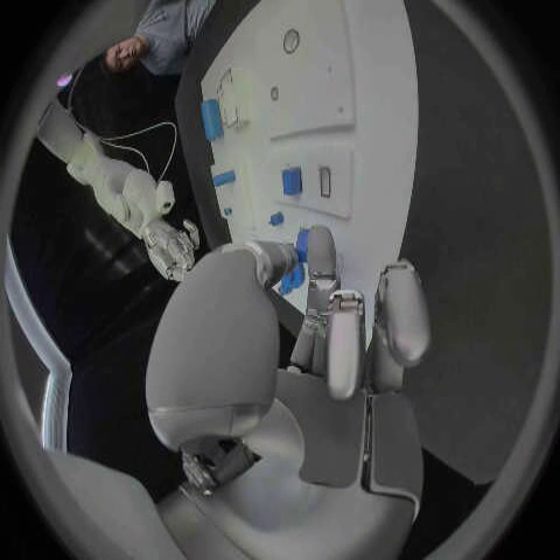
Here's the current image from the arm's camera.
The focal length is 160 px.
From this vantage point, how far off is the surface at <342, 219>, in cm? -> 15.6
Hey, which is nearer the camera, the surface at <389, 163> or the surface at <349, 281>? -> surface at <389, 163>
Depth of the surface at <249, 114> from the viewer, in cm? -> 17.3
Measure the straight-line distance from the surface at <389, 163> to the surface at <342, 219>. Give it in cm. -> 6.7
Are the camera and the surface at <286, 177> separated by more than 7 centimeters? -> yes
